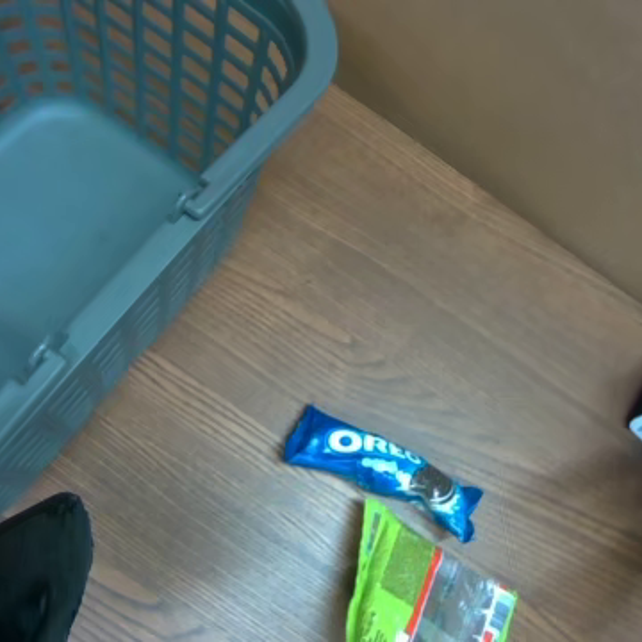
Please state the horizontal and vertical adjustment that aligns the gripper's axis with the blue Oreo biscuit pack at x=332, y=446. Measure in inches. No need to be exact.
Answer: In the tool frame, pointing the fingers straight at the blue Oreo biscuit pack at x=332, y=446 calls for a shift of 2 in left and 10 in down.
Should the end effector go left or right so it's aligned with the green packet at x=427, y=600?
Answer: Compared with the jaws, the green packet at x=427, y=600 is off to the right.
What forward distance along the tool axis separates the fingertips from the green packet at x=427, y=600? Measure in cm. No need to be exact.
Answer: In the pointing direction, the distance still to close between the jaws and the green packet at x=427, y=600 is 27 cm.
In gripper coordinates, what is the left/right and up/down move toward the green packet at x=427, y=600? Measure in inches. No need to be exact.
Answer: In the end effector's frame, pointing the fingers straight at the green packet at x=427, y=600 calls for a shift of 1 in right and 14 in down.
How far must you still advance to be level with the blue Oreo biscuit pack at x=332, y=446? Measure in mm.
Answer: The axial distance from the jaws to the blue Oreo biscuit pack at x=332, y=446 is 344 mm.
